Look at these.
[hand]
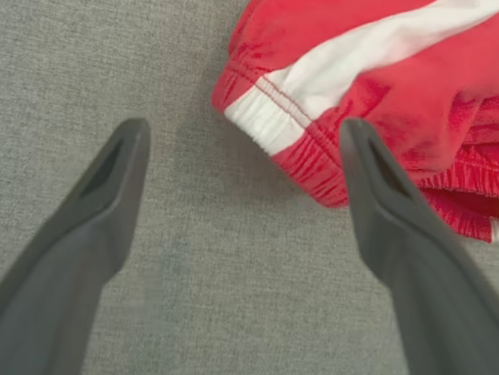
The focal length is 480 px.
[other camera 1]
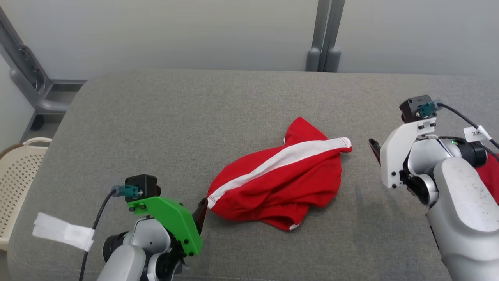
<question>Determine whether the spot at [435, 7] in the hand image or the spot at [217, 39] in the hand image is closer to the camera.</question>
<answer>spot at [435, 7] in the hand image</answer>
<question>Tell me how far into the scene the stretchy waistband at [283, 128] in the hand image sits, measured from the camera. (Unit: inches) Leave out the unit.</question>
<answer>5.7</answer>
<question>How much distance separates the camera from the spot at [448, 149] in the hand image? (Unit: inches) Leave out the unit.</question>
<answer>6.6</answer>
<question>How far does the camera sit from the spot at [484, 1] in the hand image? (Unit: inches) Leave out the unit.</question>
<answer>6.7</answer>
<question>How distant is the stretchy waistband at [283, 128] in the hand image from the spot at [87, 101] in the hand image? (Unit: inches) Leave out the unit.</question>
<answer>3.5</answer>
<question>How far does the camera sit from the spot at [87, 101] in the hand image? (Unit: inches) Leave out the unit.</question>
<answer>7.4</answer>
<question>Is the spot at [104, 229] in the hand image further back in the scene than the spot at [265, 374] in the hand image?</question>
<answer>No</answer>
